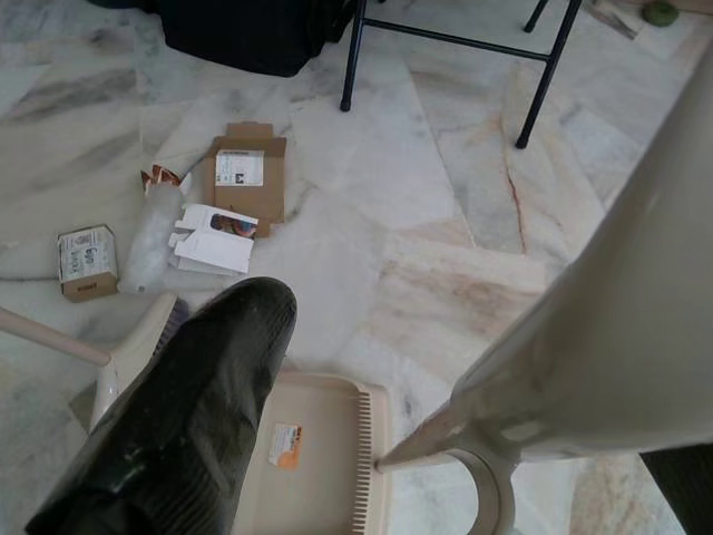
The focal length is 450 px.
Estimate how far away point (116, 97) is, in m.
0.957
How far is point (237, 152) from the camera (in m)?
0.861
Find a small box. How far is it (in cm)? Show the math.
Pixel: (87, 261)
Endpoints: (84, 229), (89, 300)
Size in pixels = √((89 - 84)² + (300 - 229)²) = 71 px
Real size ≈ 13.1 cm
Distance = focal length × real size / size in pixels = 450 × 13.1 / 71 = 83.0 cm
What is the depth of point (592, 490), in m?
0.712
